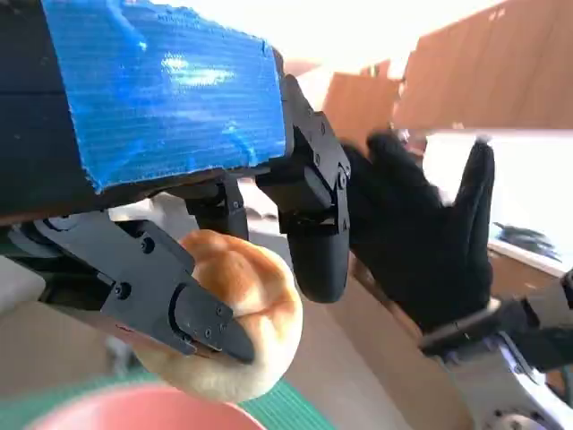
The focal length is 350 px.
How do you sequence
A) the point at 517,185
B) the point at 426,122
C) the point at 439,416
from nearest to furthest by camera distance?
1. the point at 439,416
2. the point at 517,185
3. the point at 426,122

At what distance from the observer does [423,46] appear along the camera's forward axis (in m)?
3.129

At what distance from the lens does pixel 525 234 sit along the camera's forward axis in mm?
2203

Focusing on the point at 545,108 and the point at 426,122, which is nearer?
the point at 545,108

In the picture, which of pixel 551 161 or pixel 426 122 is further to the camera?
pixel 426 122

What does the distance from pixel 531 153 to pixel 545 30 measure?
721 mm

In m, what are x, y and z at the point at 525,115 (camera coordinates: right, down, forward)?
(1.434, -0.611, 2.079)

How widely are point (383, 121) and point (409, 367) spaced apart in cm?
229.4

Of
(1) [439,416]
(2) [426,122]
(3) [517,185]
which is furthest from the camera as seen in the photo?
(2) [426,122]

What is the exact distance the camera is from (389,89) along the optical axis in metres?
3.463

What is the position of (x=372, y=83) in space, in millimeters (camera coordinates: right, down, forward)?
(928, -1431, 3748)

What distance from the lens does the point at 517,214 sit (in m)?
2.276

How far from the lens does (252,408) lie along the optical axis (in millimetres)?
454

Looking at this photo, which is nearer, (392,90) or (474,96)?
(474,96)

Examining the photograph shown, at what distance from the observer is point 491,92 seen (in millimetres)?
2329

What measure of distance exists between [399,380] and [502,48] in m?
2.252

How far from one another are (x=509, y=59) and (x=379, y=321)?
206.9 cm

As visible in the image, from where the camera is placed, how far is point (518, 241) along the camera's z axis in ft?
7.320

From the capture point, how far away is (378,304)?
320.2cm

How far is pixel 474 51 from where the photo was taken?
255.6 centimetres

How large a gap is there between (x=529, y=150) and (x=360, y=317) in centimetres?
167.6

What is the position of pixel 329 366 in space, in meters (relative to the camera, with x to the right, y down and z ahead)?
(0.257, 0.861, 2.017)

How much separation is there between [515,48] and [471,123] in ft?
1.653
